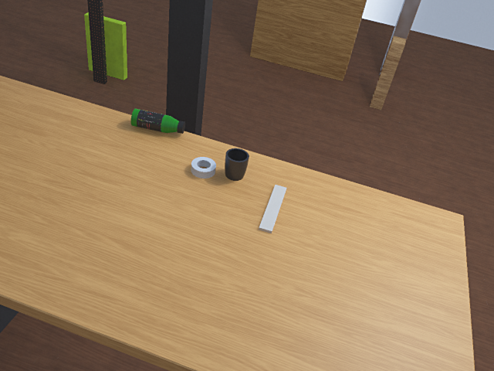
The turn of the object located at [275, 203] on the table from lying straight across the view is 74°.
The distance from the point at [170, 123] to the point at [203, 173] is 7 inches.
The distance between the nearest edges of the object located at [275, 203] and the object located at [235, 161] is 3 inches.
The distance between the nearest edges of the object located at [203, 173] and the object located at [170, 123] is 4 inches.
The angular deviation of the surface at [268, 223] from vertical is 90°.
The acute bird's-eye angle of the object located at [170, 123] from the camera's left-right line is 10°.
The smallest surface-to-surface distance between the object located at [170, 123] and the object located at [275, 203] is 11 inches.
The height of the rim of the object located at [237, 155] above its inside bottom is 2 inches.
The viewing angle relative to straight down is 51°.
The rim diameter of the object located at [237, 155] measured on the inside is 2 inches.
